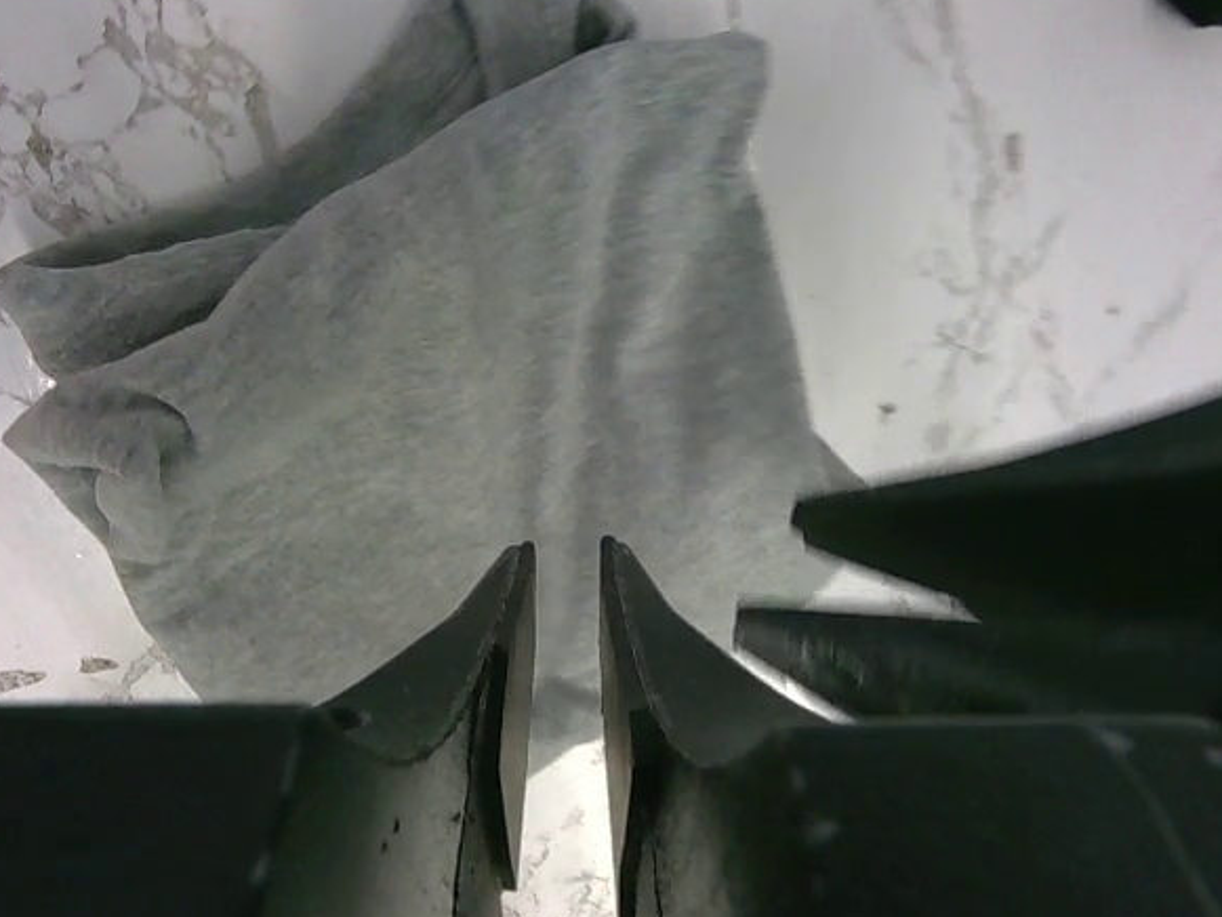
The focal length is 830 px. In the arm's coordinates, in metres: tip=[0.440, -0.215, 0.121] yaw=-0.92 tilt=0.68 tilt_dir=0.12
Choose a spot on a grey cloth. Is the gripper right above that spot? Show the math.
Grey cloth: at (489, 324)
Spot straight below the gripper: (464, 457)
Offset right in the image ≈ 0.007 m
Offset up in the image ≈ 0.034 m
Image right, in the arm's axes = (cos(yaw), sin(yaw)) = (cos(-0.92), sin(-0.92)) = (0.606, -0.796)
Image up, in the arm's axes = (-sin(yaw), cos(yaw)) = (0.796, 0.606)
Move = offset right × image right + offset up × image up = 0.007 × (0.606, -0.796) + 0.034 × (0.796, 0.606) = (0.031, 0.015) m
New position = tip + move = (0.440, -0.215) + (0.031, 0.015) = (0.471, -0.200) m
Distance to move = √(0.031² + 0.015²) = 0.034 m
Lined up (within 0.02 m)? 0.034 ≥ 0.02, so no
